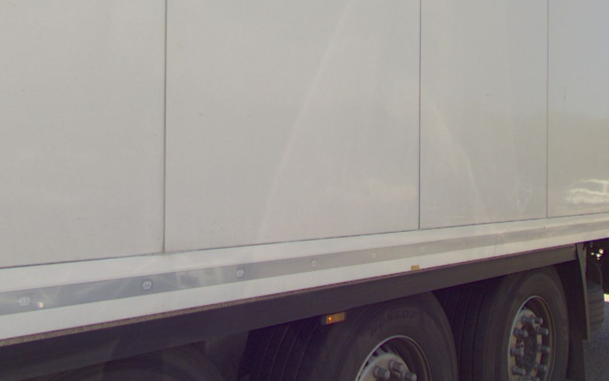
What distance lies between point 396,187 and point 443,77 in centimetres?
65

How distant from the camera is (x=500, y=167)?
2962 millimetres

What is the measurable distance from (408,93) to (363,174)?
504 millimetres

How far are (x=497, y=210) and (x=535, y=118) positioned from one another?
59 centimetres

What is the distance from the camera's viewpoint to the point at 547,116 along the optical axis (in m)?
3.28

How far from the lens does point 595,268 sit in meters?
6.23

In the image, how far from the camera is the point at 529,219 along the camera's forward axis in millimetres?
3150

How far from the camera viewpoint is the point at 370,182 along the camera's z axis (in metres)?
2.09

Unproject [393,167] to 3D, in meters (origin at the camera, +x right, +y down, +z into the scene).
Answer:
(0.34, -0.08, 2.36)

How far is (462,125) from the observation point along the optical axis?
272 cm

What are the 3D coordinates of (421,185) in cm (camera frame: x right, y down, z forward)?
(47, -2, 247)

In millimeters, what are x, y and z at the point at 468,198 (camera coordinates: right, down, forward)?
(733, 34, 2765)

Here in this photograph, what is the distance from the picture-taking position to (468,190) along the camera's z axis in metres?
2.73

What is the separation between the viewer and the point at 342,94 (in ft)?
6.05

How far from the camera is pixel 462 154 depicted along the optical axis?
273 cm
